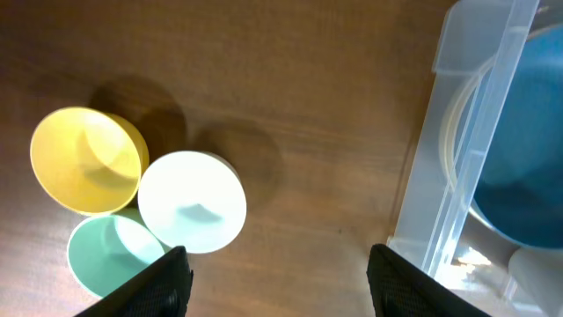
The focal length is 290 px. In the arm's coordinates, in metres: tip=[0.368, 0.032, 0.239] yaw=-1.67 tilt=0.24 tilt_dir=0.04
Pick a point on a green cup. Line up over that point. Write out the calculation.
Green cup: pixel (114, 247)
Going straight down, the gripper lands at: (288, 141)
Error right in the picture: about -0.231 m
Error up in the picture: about -0.147 m
Picture right, in the arm's axes = (cos(yaw), sin(yaw)) = (cos(-1.67), sin(-1.67)) = (-0.099, -0.995)
Picture up, in the arm's axes = (-sin(yaw), cos(yaw)) = (0.995, -0.099)
Move = error right * picture right + error up * picture up = -0.231 * (-0.099, -0.995) + (-0.147) * (0.995, -0.099) = (-0.123, 0.244) m
Goal = tip + move = (0.368, 0.032) + (-0.123, 0.244) = (0.245, 0.276) m
Length of the move = sqrt((-0.123)^2 + 0.244^2) = 0.273 m
Lined up before the move (within 0.02 m)? 0.273 >= 0.02, so no
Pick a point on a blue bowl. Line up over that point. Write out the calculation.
Blue bowl: pixel (519, 193)
Going straight down, the gripper lands at: (288, 141)
Error right in the picture: about 0.256 m
Error up in the picture: about -0.050 m
Picture right, in the arm's axes = (cos(yaw), sin(yaw)) = (cos(-1.67), sin(-1.67)) = (-0.099, -0.995)
Picture up, in the arm's axes = (-sin(yaw), cos(yaw)) = (0.995, -0.099)
Move = error right * picture right + error up * picture up = 0.256 * (-0.099, -0.995) + (-0.050) * (0.995, -0.099) = (-0.075, -0.250) m
Goal = tip + move = (0.368, 0.032) + (-0.075, -0.250) = (0.293, -0.218) m
Length of the move = sqrt((-0.075)^2 + (-0.250)^2) = 0.261 m
Lined up before the move (within 0.02 m)? 0.261 >= 0.02, so no
